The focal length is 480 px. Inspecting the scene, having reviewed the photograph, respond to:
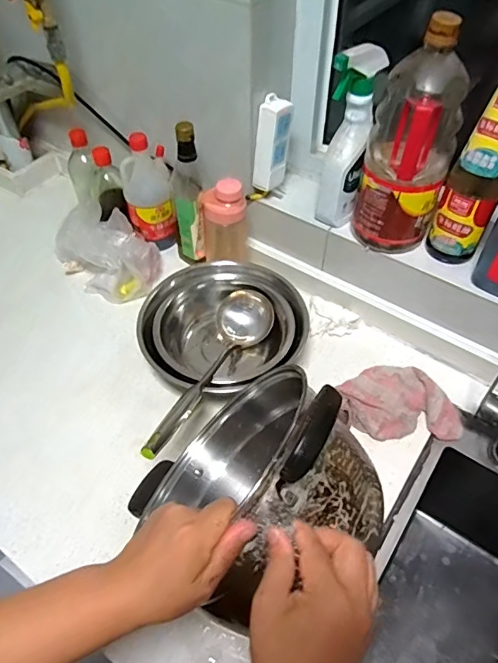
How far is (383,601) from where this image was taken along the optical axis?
0.716 metres

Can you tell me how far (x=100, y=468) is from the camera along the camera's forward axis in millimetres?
631

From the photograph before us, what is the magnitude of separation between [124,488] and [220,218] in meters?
0.419

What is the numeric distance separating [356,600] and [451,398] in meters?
0.479

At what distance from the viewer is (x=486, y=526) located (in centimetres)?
76.3

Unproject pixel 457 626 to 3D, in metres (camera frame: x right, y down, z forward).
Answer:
(0.307, 0.434, 0.701)

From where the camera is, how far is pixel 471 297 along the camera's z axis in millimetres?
680

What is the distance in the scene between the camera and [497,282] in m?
0.638

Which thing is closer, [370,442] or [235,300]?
[370,442]

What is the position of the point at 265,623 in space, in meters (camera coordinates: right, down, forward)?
(0.010, 0.187, 0.306)

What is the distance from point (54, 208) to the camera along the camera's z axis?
3.438ft

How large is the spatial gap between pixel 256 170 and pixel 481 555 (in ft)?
2.318

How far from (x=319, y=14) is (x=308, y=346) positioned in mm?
473

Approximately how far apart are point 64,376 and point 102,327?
102 mm

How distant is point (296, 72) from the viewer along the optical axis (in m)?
0.723

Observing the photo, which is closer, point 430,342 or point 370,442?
point 370,442

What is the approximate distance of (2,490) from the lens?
62.5 cm

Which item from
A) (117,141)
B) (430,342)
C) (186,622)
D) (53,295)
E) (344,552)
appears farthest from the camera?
(117,141)

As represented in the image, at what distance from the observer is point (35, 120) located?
41.15 inches

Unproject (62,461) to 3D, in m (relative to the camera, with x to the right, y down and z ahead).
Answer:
(-0.252, 0.176, 0.644)

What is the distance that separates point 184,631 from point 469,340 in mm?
542

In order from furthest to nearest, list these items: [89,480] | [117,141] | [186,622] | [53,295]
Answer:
[117,141] > [53,295] > [89,480] > [186,622]

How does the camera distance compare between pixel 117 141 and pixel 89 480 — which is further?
pixel 117 141
